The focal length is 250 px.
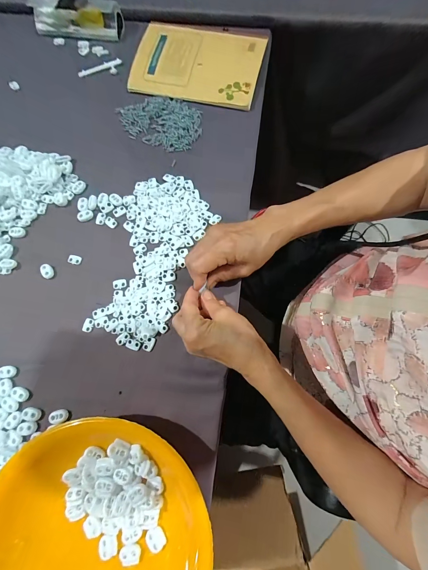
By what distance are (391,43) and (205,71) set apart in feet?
1.107

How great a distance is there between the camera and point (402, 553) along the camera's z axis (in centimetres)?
18.5

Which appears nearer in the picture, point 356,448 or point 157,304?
point 356,448

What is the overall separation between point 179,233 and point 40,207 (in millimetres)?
221

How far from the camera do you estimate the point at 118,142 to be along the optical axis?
0.428 m

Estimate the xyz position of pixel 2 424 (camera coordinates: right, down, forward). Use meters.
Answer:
(-0.256, 0.174, 0.319)

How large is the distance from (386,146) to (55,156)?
0.722 metres

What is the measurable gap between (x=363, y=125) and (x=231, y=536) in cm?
94.6

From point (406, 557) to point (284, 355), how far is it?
0.237 m

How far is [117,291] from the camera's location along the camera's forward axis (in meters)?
0.352

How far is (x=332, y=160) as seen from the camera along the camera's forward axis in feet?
2.305

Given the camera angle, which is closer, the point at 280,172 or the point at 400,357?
the point at 400,357

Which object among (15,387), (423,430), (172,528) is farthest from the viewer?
(15,387)

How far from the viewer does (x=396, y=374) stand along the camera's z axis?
0.195 metres

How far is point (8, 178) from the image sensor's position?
1.345 feet

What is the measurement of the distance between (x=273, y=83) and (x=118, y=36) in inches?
12.11

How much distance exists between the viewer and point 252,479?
545 mm

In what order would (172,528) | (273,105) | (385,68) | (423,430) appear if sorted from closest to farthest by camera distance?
(423,430) < (172,528) < (385,68) < (273,105)

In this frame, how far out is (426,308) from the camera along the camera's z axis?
0.177m

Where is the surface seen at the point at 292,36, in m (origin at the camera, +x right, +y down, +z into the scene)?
(0.145, -0.439, 0.459)

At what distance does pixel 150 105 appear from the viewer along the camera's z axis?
1.433 feet

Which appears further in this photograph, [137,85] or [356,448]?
[137,85]

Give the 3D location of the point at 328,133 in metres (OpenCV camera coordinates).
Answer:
(0.300, -0.383, 0.635)
